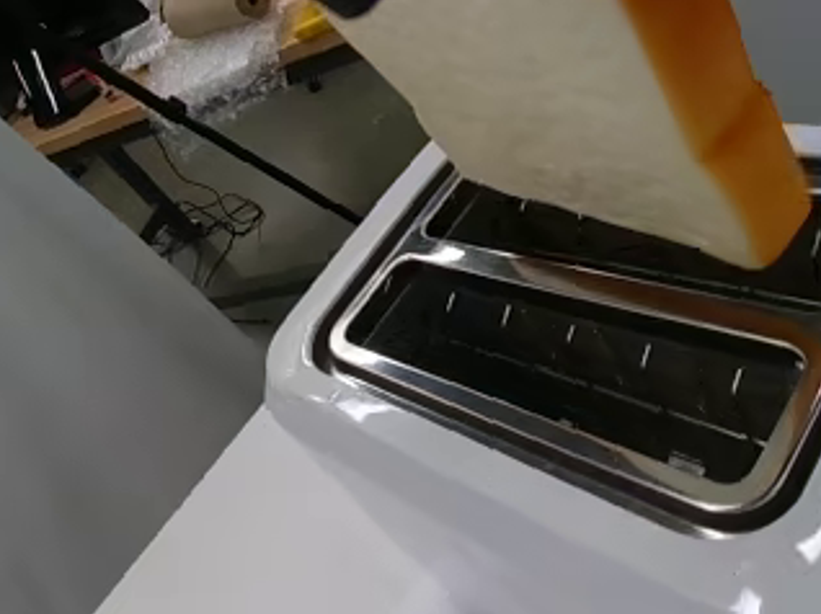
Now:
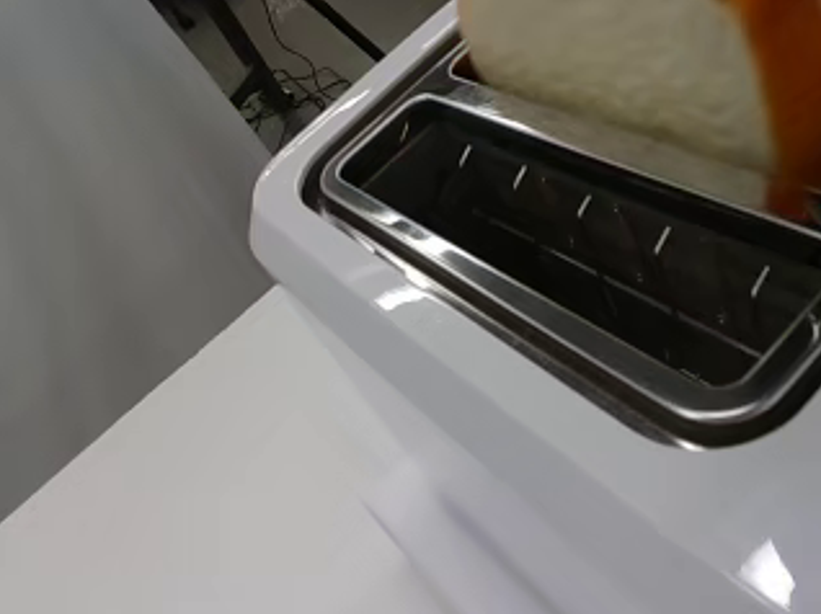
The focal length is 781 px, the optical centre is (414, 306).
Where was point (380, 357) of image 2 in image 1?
[425, 498]
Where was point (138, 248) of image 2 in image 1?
[76, 406]
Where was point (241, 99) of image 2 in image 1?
[150, 236]
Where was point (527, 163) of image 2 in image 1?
[511, 303]
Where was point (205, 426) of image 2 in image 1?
[201, 582]
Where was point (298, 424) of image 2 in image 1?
[297, 561]
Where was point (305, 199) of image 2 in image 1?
[317, 364]
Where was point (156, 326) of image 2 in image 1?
[104, 482]
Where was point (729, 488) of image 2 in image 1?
[764, 566]
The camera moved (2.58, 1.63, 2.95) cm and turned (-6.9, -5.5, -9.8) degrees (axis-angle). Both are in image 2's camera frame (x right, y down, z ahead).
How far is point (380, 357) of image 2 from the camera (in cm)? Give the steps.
In image 1: (425, 498)
Lens distortion: small
With the camera's turn undone = (425, 498) rotated by (6.9, 5.5, 9.8) degrees = (475, 407)
Shift in x = 475 − 380 = 95 px
Pixels from centre = 475 − 414 = 61 px
Depth = (focal length × move right − pixels from centre × move ahead) ÷ shift = (781 × 2.58 − 61 × 2.95) ÷ 95 = (2014.98 − 179.95) ÷ 95 = 1835.03 ÷ 95 = 19.3 cm
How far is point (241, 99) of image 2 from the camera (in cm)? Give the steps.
In image 1: (150, 236)
Lens distortion: small
With the camera's turn undone = (150, 236) rotated by (6.9, 5.5, 9.8) degrees = (250, 105)
Shift in x = 250 − 241 = 9 px, too small to triangulate
Depth by eye ≈ 274.6 cm
